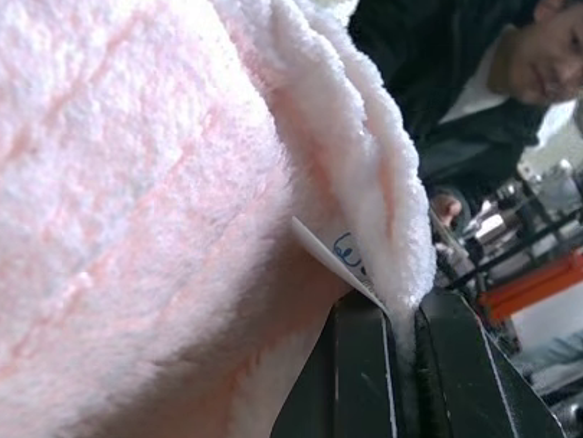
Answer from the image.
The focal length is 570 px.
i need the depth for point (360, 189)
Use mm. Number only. 89
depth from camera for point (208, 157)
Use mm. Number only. 76
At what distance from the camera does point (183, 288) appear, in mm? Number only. 79
